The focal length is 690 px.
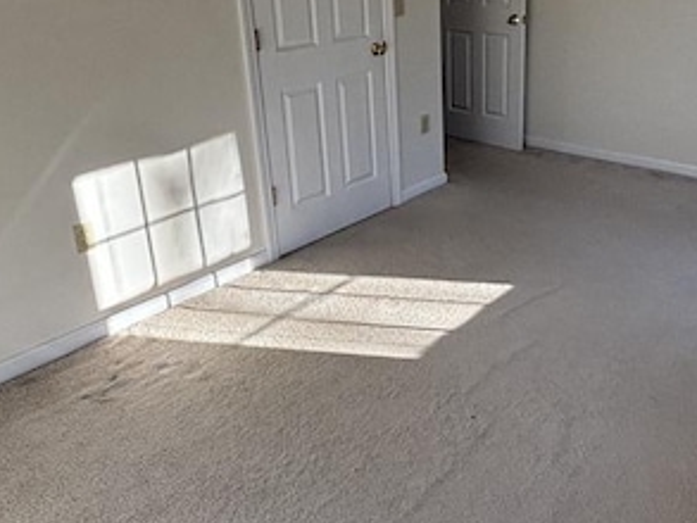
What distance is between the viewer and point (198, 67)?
2.73 meters

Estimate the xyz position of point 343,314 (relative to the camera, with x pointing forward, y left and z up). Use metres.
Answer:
(2.84, 0.01, -0.20)

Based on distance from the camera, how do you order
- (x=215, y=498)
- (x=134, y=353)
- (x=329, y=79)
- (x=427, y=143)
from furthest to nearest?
(x=427, y=143) > (x=329, y=79) > (x=134, y=353) > (x=215, y=498)

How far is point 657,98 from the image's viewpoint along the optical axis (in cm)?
387

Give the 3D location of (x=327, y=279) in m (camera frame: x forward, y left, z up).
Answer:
(3.13, 0.08, -0.06)

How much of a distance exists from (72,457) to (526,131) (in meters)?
3.47

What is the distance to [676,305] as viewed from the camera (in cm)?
266

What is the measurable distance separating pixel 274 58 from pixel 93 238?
41.3 inches

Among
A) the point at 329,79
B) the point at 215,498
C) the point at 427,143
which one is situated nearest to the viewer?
the point at 215,498

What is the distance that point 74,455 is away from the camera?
7.26ft

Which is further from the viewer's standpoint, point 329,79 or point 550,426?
point 329,79

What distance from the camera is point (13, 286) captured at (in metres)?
2.51

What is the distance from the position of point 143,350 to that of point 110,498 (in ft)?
2.46

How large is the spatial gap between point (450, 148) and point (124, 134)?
2.64 metres

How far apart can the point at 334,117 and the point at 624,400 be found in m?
1.86

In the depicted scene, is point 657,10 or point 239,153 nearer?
point 239,153

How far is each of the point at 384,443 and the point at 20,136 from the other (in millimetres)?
1540

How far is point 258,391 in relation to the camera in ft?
7.97

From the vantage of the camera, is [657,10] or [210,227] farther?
[657,10]

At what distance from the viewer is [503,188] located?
3.93m

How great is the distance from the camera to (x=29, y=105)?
7.70 ft

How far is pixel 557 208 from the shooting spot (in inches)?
143

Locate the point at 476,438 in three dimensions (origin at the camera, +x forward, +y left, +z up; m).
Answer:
(2.11, -0.39, -0.51)
